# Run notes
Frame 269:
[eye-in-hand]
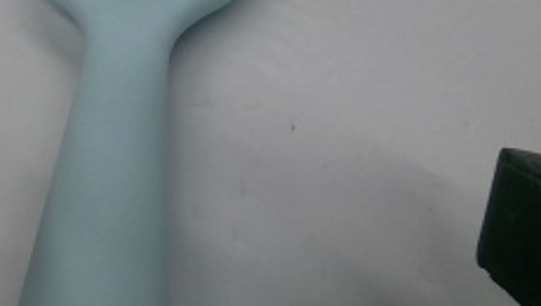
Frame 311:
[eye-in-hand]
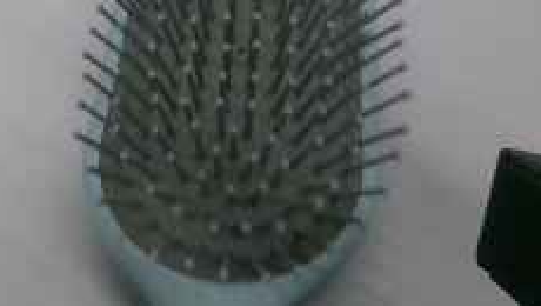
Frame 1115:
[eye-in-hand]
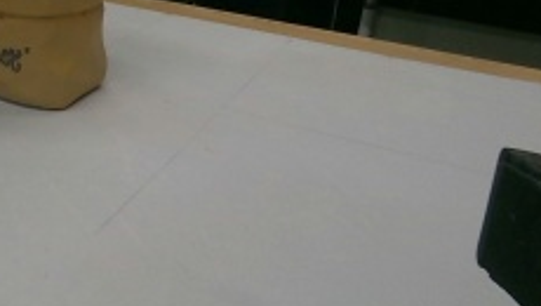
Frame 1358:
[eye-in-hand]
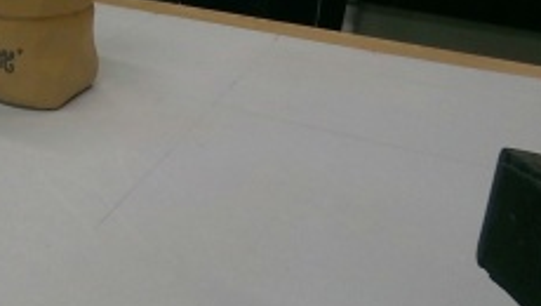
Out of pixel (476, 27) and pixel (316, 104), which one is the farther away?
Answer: It would be pixel (476, 27).
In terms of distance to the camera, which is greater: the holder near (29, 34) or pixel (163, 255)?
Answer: the holder near (29, 34)
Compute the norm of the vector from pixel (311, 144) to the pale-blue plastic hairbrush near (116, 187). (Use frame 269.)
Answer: Close to 5.4 cm.
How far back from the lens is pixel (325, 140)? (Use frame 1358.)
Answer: Maybe 30.0 cm.
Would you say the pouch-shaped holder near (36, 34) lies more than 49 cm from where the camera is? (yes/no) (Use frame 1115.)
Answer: no
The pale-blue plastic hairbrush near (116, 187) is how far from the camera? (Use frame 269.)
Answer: The pale-blue plastic hairbrush near (116, 187) sits about 9.8 cm away.
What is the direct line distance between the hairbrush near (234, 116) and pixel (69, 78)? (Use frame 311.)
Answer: It comes to 6.1 cm.
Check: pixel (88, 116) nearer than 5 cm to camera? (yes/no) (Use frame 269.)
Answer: no
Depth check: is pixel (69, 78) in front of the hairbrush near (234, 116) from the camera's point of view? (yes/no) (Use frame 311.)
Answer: no
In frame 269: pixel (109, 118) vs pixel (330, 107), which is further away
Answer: My answer is pixel (330, 107).
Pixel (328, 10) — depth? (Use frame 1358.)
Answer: Estimated at 173.2 cm.
